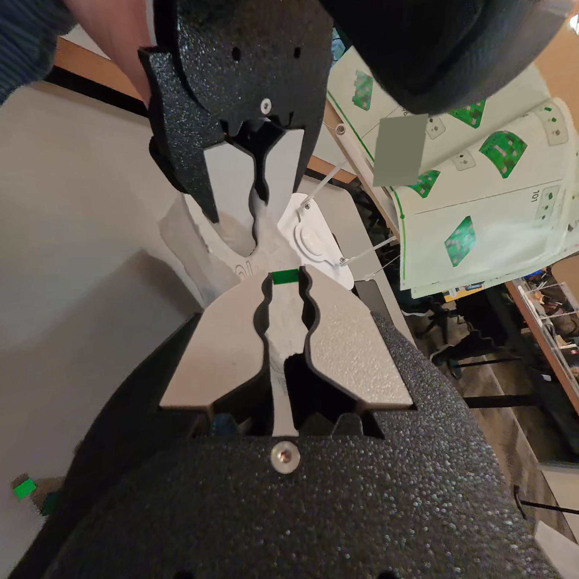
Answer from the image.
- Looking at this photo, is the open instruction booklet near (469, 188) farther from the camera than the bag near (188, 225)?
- Yep.
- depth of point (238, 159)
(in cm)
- 12.0 centimetres.
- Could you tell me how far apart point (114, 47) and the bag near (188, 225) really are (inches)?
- 3.2 inches.
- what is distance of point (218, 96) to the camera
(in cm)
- 9.3 centimetres.
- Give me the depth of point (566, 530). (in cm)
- 270.6 centimetres.
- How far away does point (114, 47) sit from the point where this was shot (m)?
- 0.100 metres.
